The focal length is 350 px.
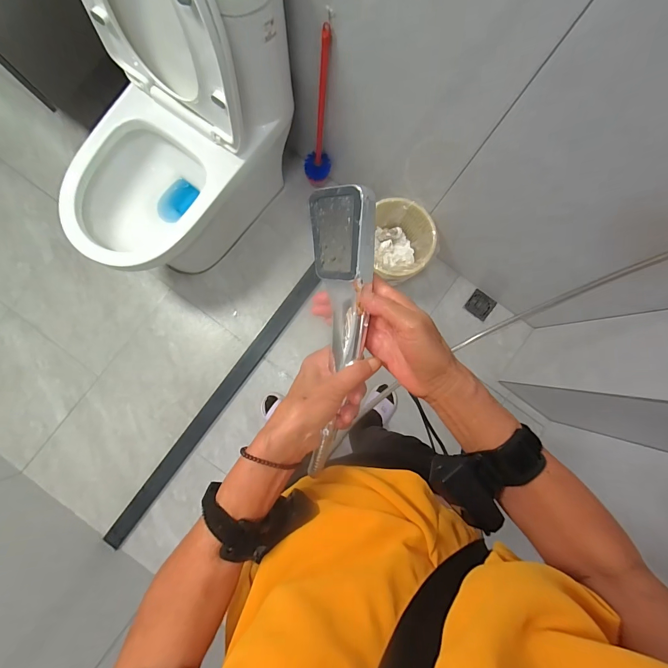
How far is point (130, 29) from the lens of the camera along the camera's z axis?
2.477ft

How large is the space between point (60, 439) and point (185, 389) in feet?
1.50

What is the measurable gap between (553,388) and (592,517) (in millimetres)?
932

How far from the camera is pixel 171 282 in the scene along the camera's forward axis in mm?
1280

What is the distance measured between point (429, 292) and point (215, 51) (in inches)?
38.61

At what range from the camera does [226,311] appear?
130.3 centimetres

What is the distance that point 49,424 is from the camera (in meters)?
1.23

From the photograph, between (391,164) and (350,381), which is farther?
(391,164)

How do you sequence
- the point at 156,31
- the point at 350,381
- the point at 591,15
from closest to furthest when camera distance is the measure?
the point at 350,381 → the point at 591,15 → the point at 156,31

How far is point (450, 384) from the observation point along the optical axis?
296 mm

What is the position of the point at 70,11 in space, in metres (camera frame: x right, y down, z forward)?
(-0.804, -0.984, 1.059)

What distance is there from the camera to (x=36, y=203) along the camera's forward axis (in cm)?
131.2

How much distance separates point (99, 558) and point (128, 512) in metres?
0.15

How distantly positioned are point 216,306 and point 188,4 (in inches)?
34.59

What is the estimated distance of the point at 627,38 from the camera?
0.55 meters

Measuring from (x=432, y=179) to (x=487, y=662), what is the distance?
1204mm

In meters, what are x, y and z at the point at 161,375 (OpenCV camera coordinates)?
(-0.617, 0.149, 1.240)

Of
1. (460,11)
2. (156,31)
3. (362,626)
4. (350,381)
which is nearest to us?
(362,626)

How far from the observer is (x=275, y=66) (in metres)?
0.80

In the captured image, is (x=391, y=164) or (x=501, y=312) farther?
(x=501, y=312)

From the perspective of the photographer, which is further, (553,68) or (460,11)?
(460,11)

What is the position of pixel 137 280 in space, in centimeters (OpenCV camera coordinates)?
(-71.2, -19.5, 125.6)

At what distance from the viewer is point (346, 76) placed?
39.49 inches
